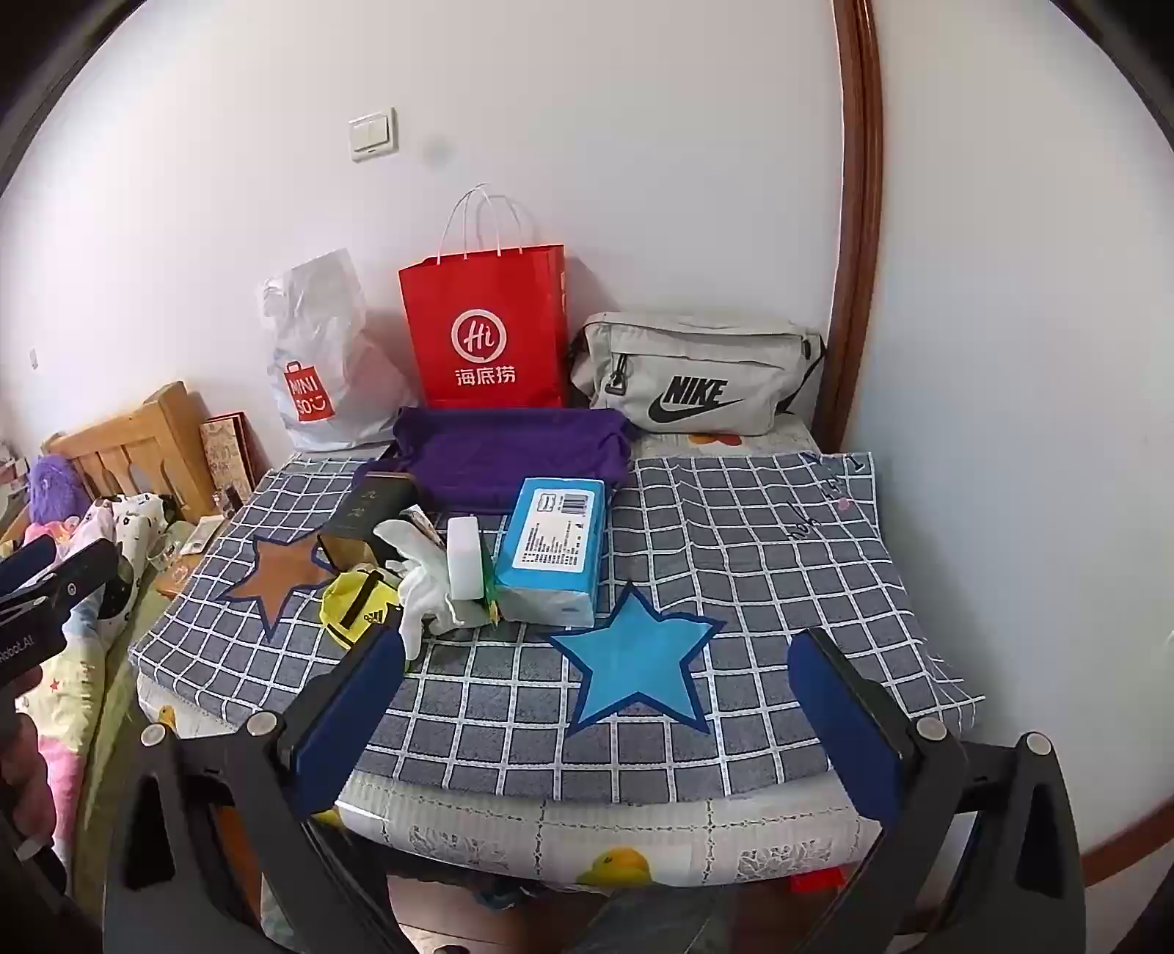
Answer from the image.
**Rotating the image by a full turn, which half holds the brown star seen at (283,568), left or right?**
Left.

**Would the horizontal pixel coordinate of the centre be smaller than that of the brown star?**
No.

